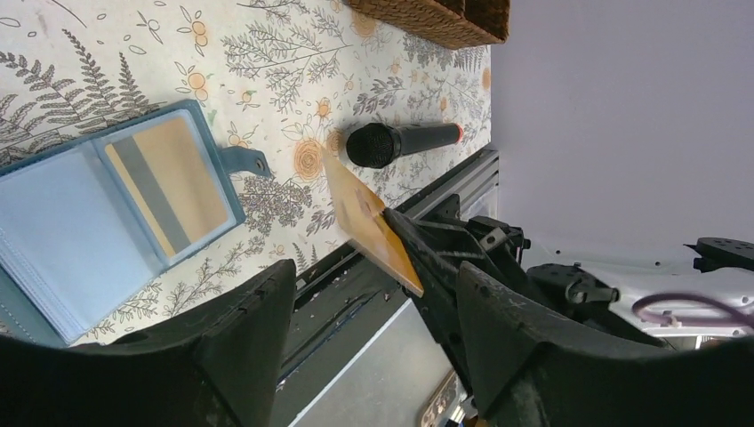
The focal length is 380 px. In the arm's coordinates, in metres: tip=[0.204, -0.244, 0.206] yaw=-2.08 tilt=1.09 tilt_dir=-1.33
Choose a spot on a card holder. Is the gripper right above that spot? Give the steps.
Card holder: pixel (53, 231)
Where the gripper would land: (149, 209)
Error right in the picture ≈ -0.054 m
Error up in the picture ≈ -0.004 m
Picture right, in the arm's axes = (cos(yaw), sin(yaw)) = (cos(-2.08), sin(-2.08)) = (-0.487, -0.873)
Picture up, in the arm's axes = (-sin(yaw), cos(yaw)) = (0.873, -0.487)
Move = error right · picture right + error up · picture up = -0.054 · (-0.487, -0.873) + (-0.004) · (0.873, -0.487) = (0.023, 0.049) m
New position = tip + move = (0.204, -0.244) + (0.023, 0.049) = (0.227, -0.195) m
Distance to move = √(0.023² + 0.049²) = 0.054 m
Lined up (within 0.02 m)? 0.054 ≥ 0.02, so no
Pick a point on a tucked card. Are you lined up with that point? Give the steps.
Tucked card: pixel (169, 181)
Where the gripper would land: (149, 209)
Error right in the picture ≈ 0.015 m
Error up in the picture ≈ 0.016 m
Picture right, in the arm's axes = (cos(yaw), sin(yaw)) = (cos(-2.08), sin(-2.08)) = (-0.487, -0.873)
Picture up, in the arm's axes = (-sin(yaw), cos(yaw)) = (0.873, -0.487)
Move = error right · picture right + error up · picture up = 0.015 · (-0.487, -0.873) + 0.016 · (0.873, -0.487) = (0.007, -0.021) m
New position = tip + move = (0.204, -0.244) + (0.007, -0.021) = (0.211, -0.265) m
Distance to move = √(0.007² + (-0.021)²) = 0.022 m
Lined up (within 0.02 m)? 0.022 ≥ 0.02, so no
